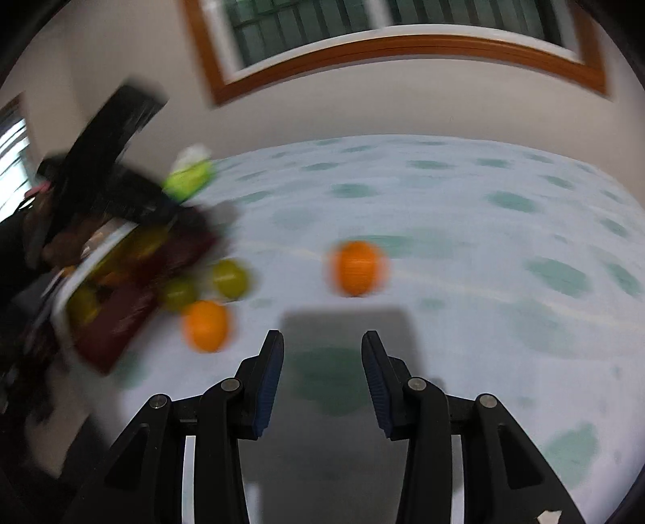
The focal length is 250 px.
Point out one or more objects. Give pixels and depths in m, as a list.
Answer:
- spotted cloth (463, 225): 0.209 m

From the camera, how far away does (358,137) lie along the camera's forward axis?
52.4 centimetres

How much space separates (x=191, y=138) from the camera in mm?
1027

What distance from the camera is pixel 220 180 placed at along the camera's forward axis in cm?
52.3

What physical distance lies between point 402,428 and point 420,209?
23.0 centimetres

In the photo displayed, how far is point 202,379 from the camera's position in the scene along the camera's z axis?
0.154 meters

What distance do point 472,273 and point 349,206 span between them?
6.30 inches

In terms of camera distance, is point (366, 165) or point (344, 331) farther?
point (366, 165)

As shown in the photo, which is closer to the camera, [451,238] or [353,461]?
[353,461]

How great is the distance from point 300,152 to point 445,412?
1.848 feet

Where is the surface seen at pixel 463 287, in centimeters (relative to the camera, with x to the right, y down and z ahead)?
(10.4, 1.0, 16.0)

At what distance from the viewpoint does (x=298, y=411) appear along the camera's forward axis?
12.7 centimetres

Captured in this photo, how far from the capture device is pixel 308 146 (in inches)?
21.67

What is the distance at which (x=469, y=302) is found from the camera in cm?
15.0

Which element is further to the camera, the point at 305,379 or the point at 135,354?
the point at 135,354

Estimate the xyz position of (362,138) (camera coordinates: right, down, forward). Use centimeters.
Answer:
(9.5, -31.2, 50.6)

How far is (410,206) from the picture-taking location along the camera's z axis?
0.831 ft

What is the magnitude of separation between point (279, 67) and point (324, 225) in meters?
0.778
